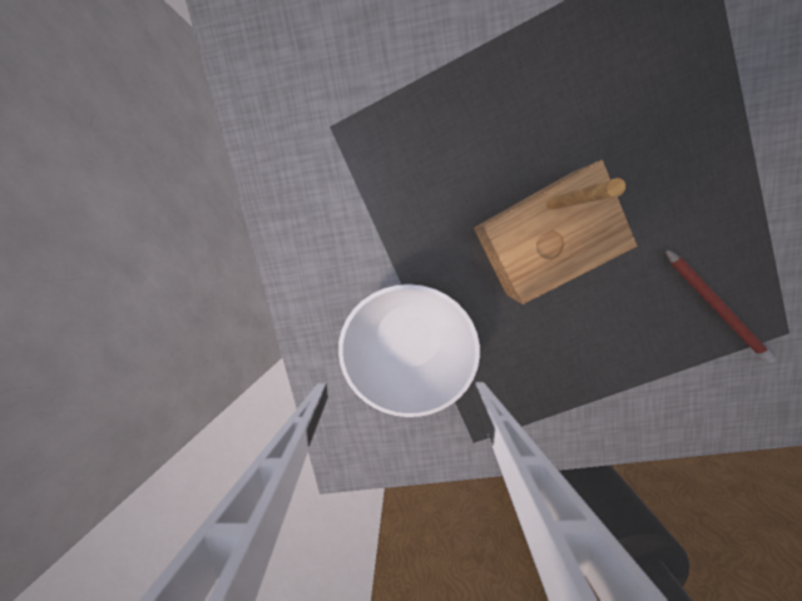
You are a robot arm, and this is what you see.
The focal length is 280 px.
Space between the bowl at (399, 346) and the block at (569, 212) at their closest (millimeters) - 40 millimeters
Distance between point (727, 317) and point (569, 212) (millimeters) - 175 millimeters
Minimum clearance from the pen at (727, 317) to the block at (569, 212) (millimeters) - 45 millimeters
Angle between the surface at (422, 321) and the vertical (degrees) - 88°
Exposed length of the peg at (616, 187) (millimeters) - 64 millimeters
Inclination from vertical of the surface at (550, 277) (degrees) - 90°
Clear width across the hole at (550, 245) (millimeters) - 20 millimeters
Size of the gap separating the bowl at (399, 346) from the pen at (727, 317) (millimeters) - 169 millimeters
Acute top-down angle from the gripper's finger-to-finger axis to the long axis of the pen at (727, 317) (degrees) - 42°
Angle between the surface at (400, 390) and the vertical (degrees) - 30°
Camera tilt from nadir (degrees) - 13°
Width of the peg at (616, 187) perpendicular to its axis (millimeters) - 8 millimeters
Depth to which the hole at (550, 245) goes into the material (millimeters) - 4 millimeters
